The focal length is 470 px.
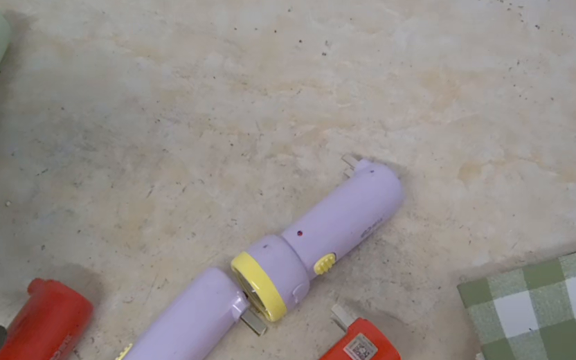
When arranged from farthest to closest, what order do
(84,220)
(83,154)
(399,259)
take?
1. (83,154)
2. (84,220)
3. (399,259)

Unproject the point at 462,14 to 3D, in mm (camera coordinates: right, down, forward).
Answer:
(143, -121, 399)

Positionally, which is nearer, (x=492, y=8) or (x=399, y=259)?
(x=399, y=259)

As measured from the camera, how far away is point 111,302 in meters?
0.311

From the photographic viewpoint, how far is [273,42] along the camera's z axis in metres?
0.402

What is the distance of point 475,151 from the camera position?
0.338 metres

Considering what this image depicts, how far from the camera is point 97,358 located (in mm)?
294

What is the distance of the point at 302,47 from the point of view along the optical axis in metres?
0.398

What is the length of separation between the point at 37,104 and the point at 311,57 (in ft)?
0.707

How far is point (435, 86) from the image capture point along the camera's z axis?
368 mm

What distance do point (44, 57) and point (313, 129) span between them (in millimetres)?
226

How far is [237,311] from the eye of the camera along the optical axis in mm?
275

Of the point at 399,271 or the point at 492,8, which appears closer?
the point at 399,271

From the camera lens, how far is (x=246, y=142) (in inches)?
14.20

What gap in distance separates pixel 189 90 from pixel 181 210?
9.6 centimetres

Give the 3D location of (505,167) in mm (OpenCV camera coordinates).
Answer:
(157, -7, 331)

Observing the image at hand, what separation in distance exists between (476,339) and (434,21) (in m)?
0.243

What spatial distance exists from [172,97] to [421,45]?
0.200 meters

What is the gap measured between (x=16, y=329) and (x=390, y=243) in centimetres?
23.6

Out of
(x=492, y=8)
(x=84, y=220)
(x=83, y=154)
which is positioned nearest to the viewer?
(x=84, y=220)

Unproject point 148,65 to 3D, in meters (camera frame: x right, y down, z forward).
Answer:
(-0.109, -0.079, 0.401)

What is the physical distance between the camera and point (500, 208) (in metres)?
0.316
